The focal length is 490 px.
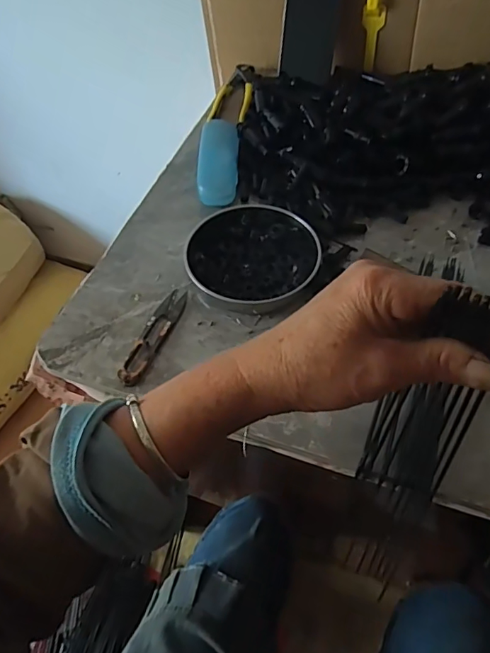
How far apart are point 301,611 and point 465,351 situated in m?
0.948

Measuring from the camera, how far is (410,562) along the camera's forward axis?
1.028 metres

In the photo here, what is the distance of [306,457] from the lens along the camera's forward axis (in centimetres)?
41.5

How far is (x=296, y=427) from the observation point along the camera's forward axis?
420 millimetres

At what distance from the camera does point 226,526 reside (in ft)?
2.035

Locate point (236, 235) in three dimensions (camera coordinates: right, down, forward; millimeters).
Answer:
(-10, -103, 550)

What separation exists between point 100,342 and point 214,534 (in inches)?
11.73

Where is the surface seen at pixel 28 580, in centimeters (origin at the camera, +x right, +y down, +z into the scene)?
(-10.5, 12.3, 23.5)

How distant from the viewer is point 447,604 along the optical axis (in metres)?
0.526

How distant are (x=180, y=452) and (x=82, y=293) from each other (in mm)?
326

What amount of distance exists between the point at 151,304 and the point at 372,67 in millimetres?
547

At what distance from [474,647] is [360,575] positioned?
1.799 ft

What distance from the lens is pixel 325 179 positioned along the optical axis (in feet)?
1.953

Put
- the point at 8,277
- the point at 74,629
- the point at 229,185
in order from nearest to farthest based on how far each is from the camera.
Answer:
the point at 229,185, the point at 74,629, the point at 8,277

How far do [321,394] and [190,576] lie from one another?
0.421m

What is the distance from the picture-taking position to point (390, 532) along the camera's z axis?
3.370 feet

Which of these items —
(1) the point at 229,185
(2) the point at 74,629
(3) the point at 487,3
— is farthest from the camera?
(2) the point at 74,629

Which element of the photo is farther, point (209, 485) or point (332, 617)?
point (209, 485)

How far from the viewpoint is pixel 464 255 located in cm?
54.2

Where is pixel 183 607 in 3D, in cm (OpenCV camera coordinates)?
(-6.7, 30.3, 52.5)

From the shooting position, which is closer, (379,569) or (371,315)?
(371,315)

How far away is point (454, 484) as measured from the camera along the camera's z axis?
0.386 m

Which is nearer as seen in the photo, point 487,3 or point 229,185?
point 229,185
